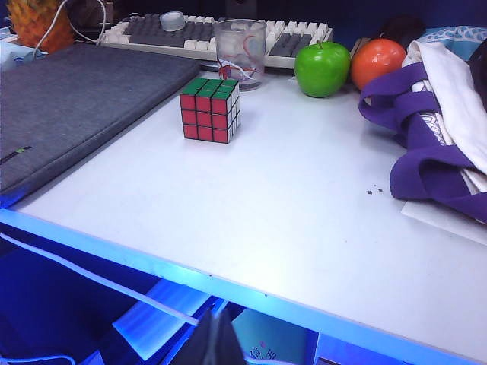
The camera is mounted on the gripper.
Would you need to slide right to line up with the cube at <208, 100>? Reply YES or NO.
NO
The cube at <208, 100> — how far ahead of the fingertips along the approach axis, in cm?
32
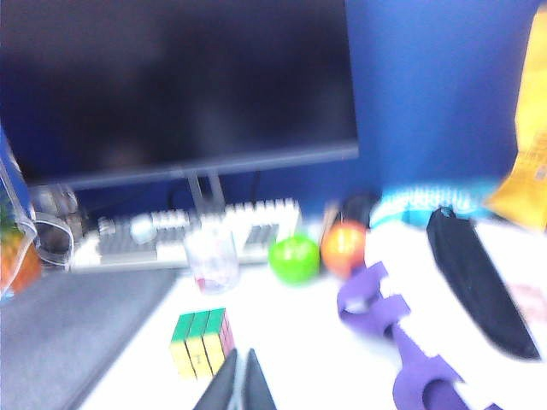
Would you need to slide right to line up with the cube? Reply YES or NO.
NO
The cube — how far ahead of the fingertips along the approach axis, in cm?
22
